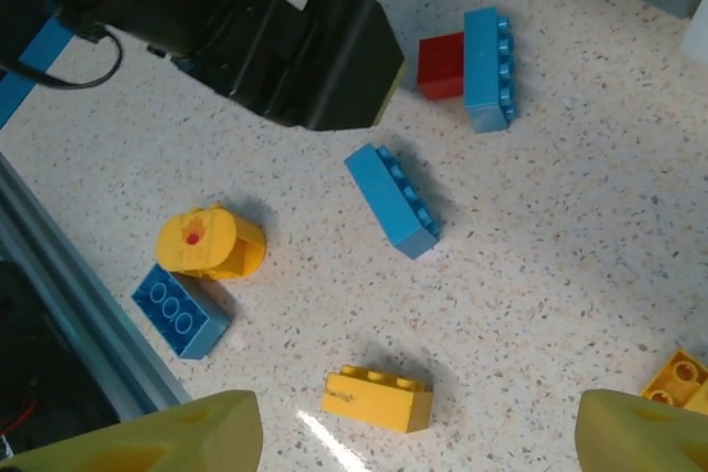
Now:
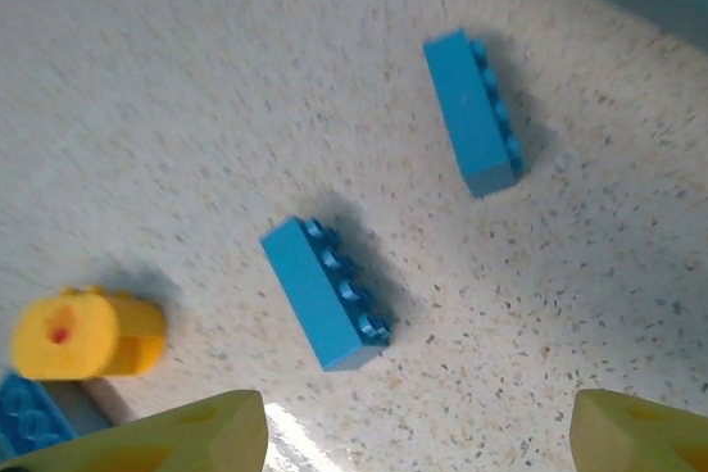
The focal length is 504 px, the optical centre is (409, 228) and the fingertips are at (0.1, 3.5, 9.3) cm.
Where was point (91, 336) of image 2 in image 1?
[215, 238]
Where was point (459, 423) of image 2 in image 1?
[492, 293]
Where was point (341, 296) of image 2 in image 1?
[406, 196]
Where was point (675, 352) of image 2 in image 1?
[653, 231]
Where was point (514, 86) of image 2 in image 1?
[534, 52]
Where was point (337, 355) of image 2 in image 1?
[404, 234]
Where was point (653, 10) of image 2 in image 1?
out of view
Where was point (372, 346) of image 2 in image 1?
[428, 233]
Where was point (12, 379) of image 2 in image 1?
[156, 270]
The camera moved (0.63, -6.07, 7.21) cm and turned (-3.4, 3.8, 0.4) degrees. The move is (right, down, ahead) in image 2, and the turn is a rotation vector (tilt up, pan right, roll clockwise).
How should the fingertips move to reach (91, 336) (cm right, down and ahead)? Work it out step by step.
Same point in image 1: (215, 238)
Lens distortion: small
With the camera's turn undone = (215, 238) rotated by (3.4, -3.8, -0.4) degrees = (175, 209)
Disparity in y = 209 − 336 = -127 px
Pixels from centre = 209 − 228 = -19 px
Depth = (focal length × move down − pixels from centre × move ahead) / disparity = (504 × (-6.07) − (-19) × 7.21) / (-127) = (-3059.28 − (-136.99)) / (-127) = -2922.29 / (-127) = 23.0 cm
Right of the camera ≈ -14.7 cm
Down from the camera ≈ 5.0 cm
From the fingertips = (right, down, depth) − fingertips = (-14.7, 5.0, 23.0) − (0.1, 3.5, 9.3) = (-14.8, 1.5, 13.7) cm
If I closed now, would that point be between the fingertips? no
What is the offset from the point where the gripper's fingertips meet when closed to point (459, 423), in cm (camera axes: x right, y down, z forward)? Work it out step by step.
Same point in image 1: (492, 293)
Lens distortion: small
With the camera's turn undone = (492, 293) rotated by (3.4, -3.8, -0.4) degrees = (458, 262)
Disparity in y = 262 − 423 = -161 px
Pixels from centre = 262 − 228 = 34 px
Depth = (focal length × move down − pixels from centre × move ahead) / disparity = (504 × (-6.07) − 34 × 7.21) / (-161) = (-3059.28 − 245.14) / (-161) = -3304.42 / (-161) = 20.5 cm
Right of the camera = (x − centre x) × depth / focal length = (459 − 409) × 20.5 / 504 = 2.0 cm
Down from the camera = (y − centre y) × depth / focal length = (423 − 228) × 20.5 / 504 = 7.9 cm
From the fingertips = (right, down, depth) − fingertips = (2.0, 7.9, 20.5) − (0.1, 3.5, 9.3) = (1.9, 4.4, 11.2) cm
If I closed now, would that point be between the fingertips? no
